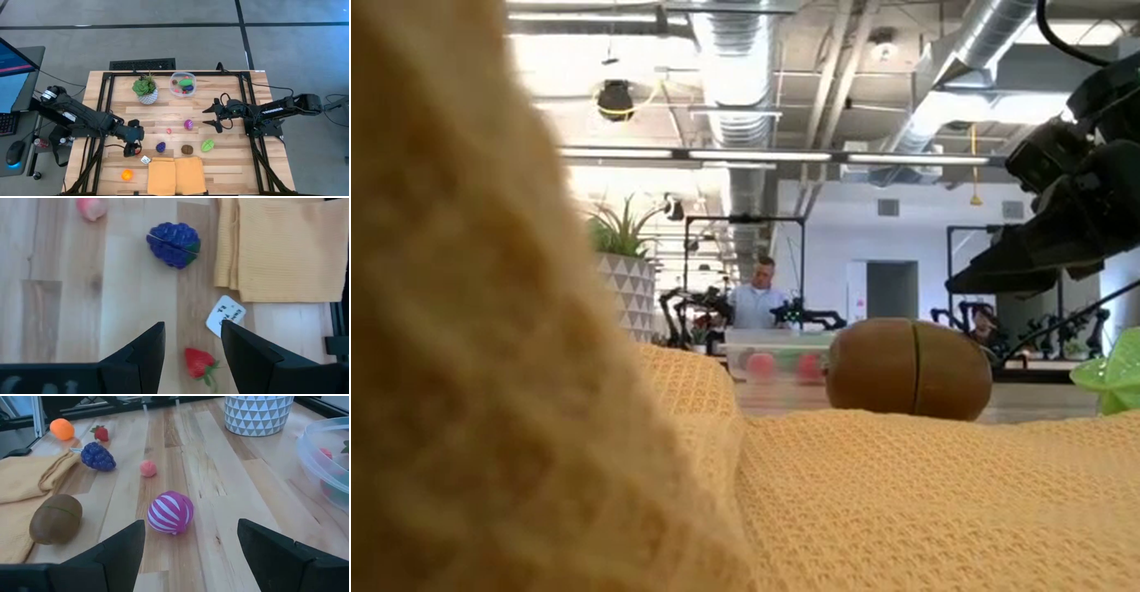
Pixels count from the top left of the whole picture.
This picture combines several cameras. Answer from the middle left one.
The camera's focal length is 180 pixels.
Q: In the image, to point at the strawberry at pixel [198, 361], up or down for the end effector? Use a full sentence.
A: To line up on the strawberry at pixel [198, 361], the camera view shows the gripper should go down.
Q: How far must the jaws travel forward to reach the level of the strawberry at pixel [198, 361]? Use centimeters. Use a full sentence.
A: The forward offset of the strawberry at pixel [198, 361] from the gripper's fingertips along the approach axis is 5.7 centimetres.
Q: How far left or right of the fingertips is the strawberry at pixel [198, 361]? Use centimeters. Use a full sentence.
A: Laterally, the strawberry at pixel [198, 361] lies away from the gripper tips by 1.4 centimetres to the right.
